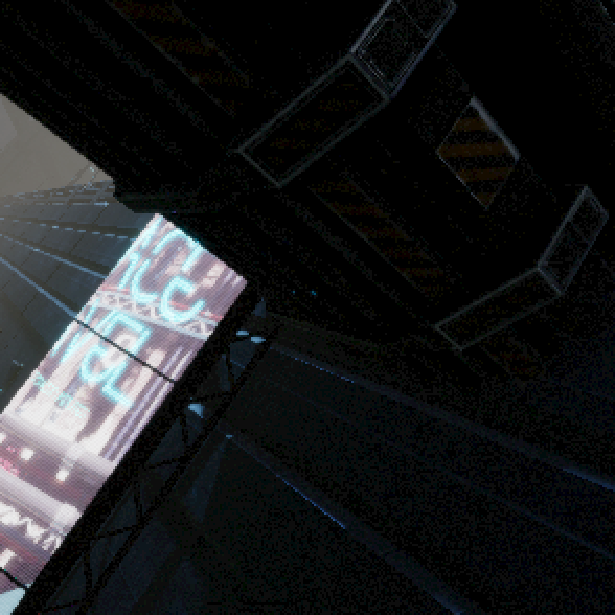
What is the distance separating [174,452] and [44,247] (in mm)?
17800

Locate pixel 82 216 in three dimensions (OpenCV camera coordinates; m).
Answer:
(-6.23, -2.53, 20.96)

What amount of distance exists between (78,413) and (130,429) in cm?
98

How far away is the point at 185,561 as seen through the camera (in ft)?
19.7

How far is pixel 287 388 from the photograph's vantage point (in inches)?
238

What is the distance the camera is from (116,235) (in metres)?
17.0

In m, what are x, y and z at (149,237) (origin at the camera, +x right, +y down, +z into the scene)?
(-2.94, -1.31, 13.92)

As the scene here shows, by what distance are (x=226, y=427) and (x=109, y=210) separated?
12.9 m

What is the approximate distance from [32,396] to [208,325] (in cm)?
650

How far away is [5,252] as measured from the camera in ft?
99.2

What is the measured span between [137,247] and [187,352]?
5.74m

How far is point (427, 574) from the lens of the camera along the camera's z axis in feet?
12.1

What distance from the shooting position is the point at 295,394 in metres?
5.86

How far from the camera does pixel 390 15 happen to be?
2639 millimetres

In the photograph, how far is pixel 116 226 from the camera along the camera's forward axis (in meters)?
16.4

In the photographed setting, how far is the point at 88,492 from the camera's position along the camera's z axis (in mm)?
8601

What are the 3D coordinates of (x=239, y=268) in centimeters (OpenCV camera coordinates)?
(-43, -25, 477)
